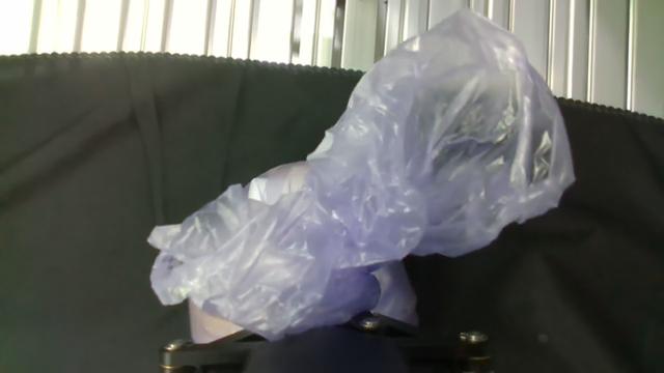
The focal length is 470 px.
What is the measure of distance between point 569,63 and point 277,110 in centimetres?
28.1

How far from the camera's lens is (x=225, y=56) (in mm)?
439

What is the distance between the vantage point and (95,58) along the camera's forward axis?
1.416 feet

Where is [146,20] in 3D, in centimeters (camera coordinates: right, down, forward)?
(-17.5, -15.1, 43.9)

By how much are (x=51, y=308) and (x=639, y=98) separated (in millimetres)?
573

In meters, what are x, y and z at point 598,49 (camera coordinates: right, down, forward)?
(0.252, -0.127, 0.451)

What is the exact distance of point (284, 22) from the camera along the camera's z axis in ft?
1.456

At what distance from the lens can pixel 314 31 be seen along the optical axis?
44.4 cm

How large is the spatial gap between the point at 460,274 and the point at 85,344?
33.8 cm

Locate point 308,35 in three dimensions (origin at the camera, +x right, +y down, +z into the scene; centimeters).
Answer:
(-2.5, -13.9, 44.4)

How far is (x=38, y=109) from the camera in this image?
1.393 ft

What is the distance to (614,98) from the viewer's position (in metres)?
0.447

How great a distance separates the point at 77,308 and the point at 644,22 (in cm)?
59.1

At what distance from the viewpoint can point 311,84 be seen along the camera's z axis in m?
0.438

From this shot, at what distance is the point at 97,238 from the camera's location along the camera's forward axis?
16.54 inches

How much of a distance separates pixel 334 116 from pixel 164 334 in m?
0.248

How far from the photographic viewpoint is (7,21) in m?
0.432

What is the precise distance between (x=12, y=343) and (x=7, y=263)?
70 mm
